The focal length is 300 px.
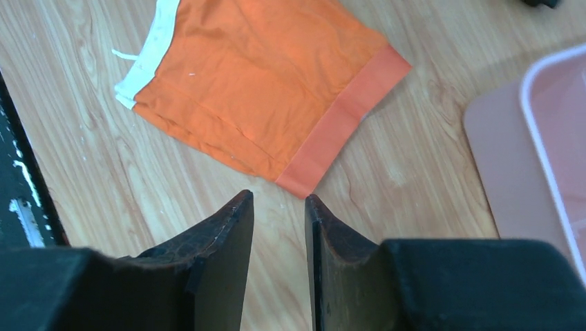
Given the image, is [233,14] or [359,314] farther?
[233,14]

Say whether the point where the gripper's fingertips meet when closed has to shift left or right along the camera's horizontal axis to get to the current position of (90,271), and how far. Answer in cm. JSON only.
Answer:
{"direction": "left", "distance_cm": 1.8}

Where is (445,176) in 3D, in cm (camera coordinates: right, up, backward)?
(14.4, -1.2, -27.3)

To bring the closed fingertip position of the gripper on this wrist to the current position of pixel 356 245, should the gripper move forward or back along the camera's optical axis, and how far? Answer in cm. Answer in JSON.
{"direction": "back", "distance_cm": 6.9}

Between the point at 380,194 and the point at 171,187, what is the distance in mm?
189

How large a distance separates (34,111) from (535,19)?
18.52 inches

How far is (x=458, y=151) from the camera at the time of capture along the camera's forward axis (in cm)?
27.4

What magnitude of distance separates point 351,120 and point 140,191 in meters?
0.197

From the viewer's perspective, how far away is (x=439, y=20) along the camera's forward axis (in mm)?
276

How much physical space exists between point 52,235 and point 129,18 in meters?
0.207

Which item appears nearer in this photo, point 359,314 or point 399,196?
point 359,314

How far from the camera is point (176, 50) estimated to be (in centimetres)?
25.5

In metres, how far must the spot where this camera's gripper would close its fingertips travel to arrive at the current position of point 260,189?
0.121

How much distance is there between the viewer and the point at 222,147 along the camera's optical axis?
25.6cm

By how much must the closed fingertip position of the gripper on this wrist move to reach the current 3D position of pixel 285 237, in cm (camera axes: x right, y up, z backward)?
(0.2, -4.8, -11.8)

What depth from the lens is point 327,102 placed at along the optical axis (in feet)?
0.856

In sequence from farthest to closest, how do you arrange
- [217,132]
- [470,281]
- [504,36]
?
1. [504,36]
2. [217,132]
3. [470,281]

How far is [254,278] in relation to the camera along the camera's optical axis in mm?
265

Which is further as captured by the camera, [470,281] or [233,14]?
[233,14]

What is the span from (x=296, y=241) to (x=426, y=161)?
0.461 ft

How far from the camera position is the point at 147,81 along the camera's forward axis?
0.823ft

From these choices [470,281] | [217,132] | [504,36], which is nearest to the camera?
[470,281]

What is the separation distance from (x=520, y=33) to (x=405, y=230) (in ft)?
0.712

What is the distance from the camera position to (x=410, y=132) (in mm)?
273

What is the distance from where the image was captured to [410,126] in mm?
273

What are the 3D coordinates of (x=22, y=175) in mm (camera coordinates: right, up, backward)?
(-238, -10, -261)

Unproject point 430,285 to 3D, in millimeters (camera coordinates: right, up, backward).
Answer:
(15, -13, -31)
